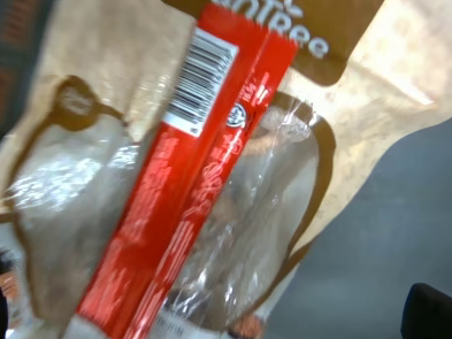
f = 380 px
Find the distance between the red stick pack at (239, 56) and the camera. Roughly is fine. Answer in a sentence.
From where the picture was taken, the red stick pack at (239, 56) is about 12 centimeters away.

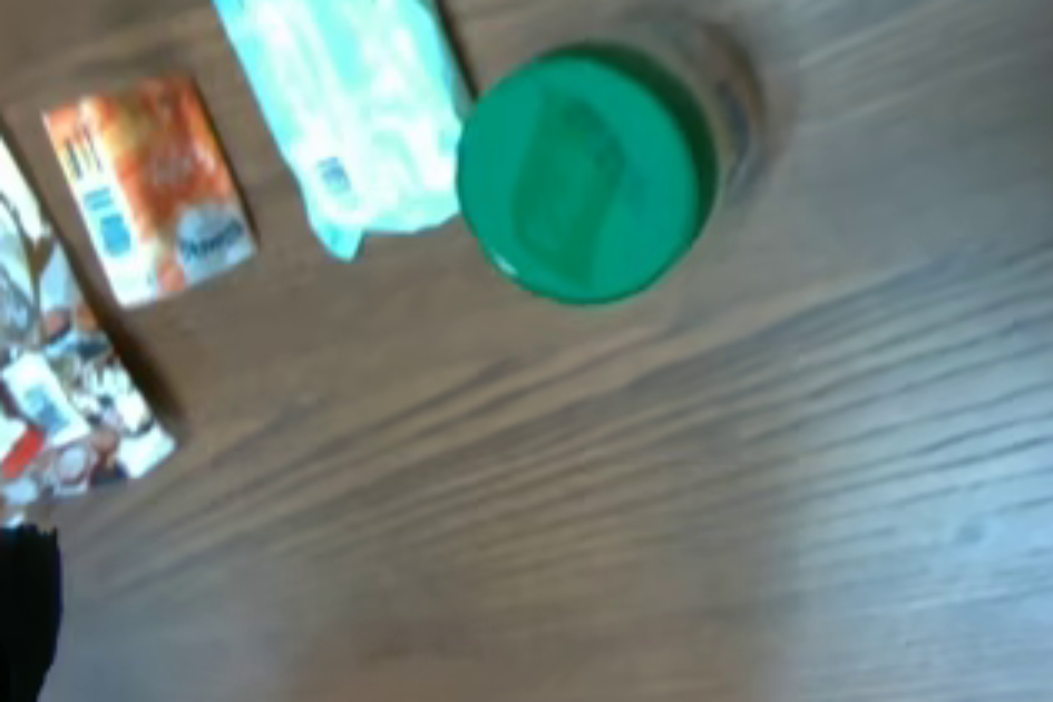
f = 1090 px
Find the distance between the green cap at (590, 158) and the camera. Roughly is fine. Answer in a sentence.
From where the picture was taken, the green cap at (590, 158) is about 27 centimeters away.

